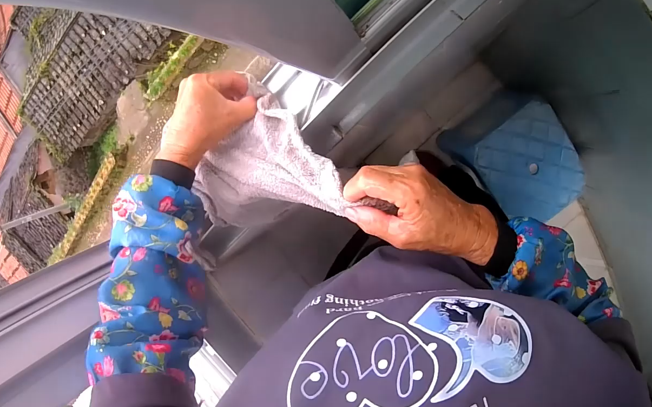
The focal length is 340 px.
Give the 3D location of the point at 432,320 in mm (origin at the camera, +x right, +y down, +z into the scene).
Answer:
(71, 73, 201)

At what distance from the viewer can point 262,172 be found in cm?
34.4

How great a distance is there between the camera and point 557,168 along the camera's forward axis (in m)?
0.649

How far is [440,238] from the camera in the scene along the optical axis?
27.4 centimetres

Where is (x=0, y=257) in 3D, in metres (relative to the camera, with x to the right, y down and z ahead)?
(-7.545, 1.083, 4.957)

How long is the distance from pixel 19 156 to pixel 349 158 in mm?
7917

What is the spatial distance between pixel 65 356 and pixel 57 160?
811.9cm

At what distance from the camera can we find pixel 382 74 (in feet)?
1.152

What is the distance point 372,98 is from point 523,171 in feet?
1.701

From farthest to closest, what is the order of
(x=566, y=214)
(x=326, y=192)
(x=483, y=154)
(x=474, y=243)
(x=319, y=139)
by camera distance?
(x=566, y=214) → (x=483, y=154) → (x=319, y=139) → (x=326, y=192) → (x=474, y=243)

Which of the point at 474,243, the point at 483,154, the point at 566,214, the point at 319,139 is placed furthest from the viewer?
the point at 566,214

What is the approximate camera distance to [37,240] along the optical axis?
5507 mm

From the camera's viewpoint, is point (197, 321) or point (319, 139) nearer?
point (197, 321)

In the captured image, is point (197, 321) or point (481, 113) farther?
point (481, 113)

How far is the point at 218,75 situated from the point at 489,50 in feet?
3.056

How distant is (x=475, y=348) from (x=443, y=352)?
0.062 feet

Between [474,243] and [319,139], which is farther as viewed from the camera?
[319,139]

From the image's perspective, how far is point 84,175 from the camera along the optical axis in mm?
6549

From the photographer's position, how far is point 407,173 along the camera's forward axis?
270mm

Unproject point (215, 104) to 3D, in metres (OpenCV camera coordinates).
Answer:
(-0.111, -0.105, 0.324)

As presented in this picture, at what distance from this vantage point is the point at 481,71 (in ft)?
3.159

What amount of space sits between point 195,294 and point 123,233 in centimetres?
10.6

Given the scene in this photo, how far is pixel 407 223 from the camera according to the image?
0.903ft
